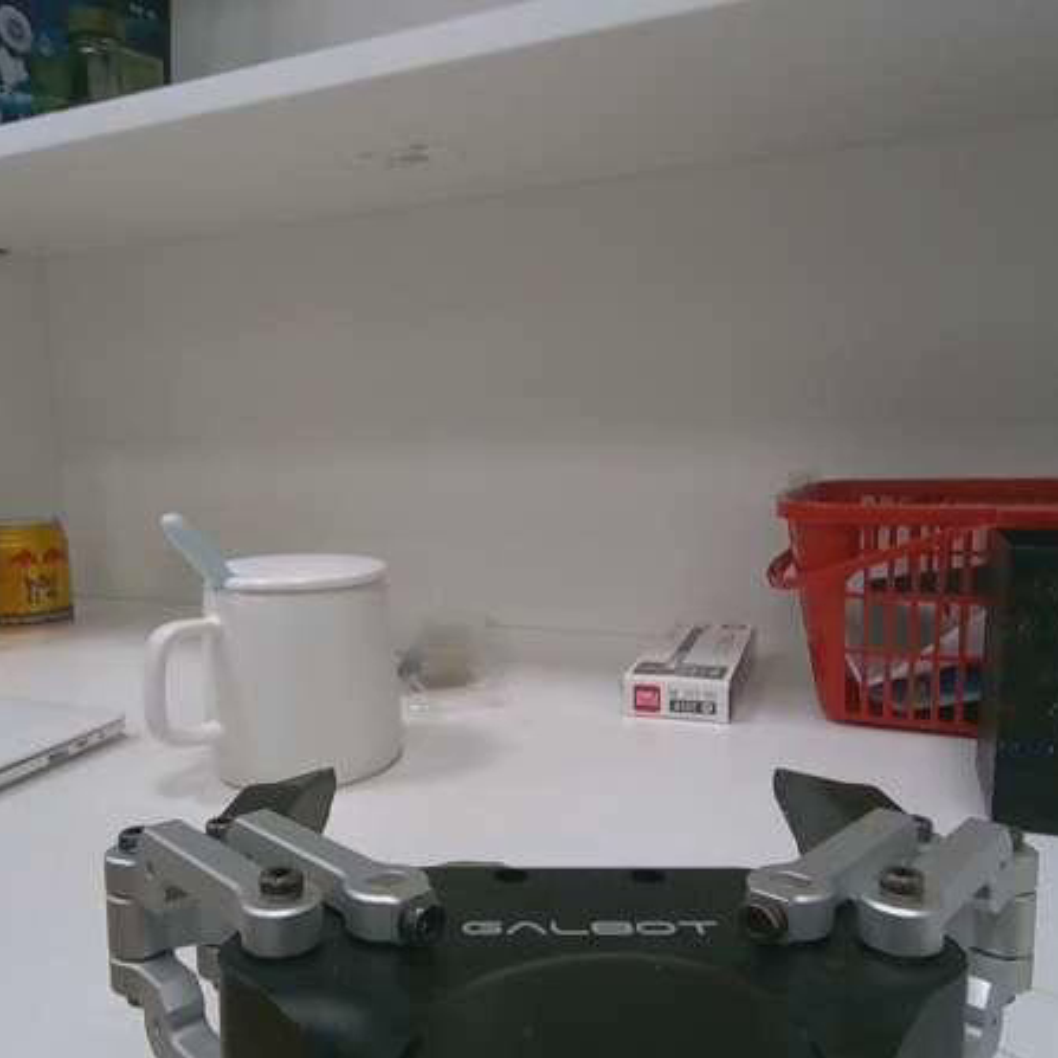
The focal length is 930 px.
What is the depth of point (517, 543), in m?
0.721
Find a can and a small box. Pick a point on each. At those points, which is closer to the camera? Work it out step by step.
Can: at (29, 573), depth ≈ 75.4 cm
Small box: at (689, 671), depth ≈ 50.9 cm
Depths: 50.9 < 75.4
Closer to the camera: small box
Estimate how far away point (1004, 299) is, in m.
0.562
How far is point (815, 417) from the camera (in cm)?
61.8
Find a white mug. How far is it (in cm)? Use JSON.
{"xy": [292, 661], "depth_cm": 40.2}
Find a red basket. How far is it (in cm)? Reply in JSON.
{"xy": [902, 510], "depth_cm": 43.2}
